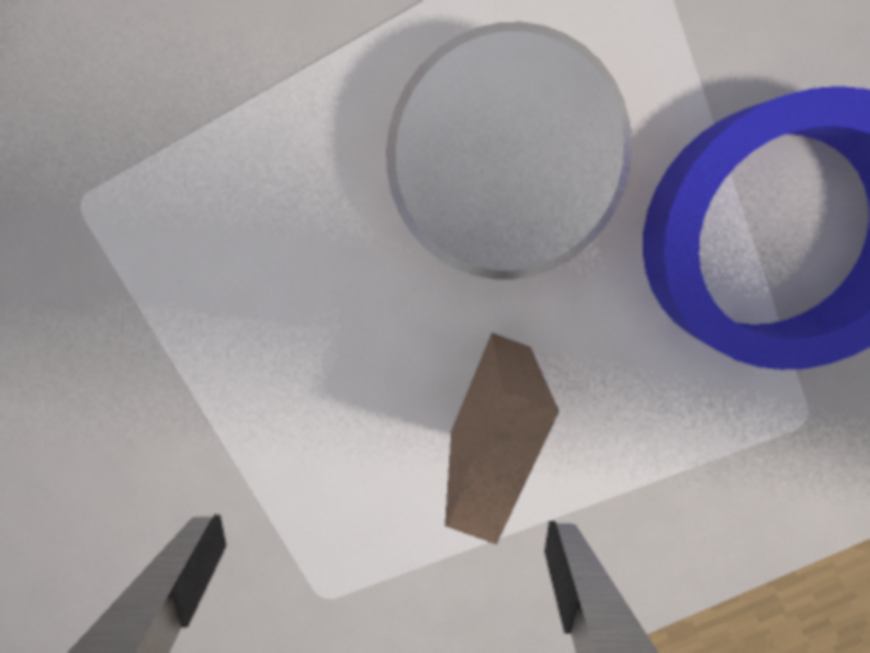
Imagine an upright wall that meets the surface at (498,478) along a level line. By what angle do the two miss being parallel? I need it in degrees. 90 degrees
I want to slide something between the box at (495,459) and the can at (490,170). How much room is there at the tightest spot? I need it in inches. 1.1 inches
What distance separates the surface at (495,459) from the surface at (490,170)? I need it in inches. 3.8 inches
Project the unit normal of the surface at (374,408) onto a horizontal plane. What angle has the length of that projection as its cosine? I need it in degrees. 90 degrees
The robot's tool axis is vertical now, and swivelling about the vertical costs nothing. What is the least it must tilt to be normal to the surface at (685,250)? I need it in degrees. 0 degrees
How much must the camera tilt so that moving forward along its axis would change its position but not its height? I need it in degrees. 75 degrees
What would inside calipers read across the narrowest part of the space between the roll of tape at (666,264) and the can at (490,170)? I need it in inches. 0.8 inches
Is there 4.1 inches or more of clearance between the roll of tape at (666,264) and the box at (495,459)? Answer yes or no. no
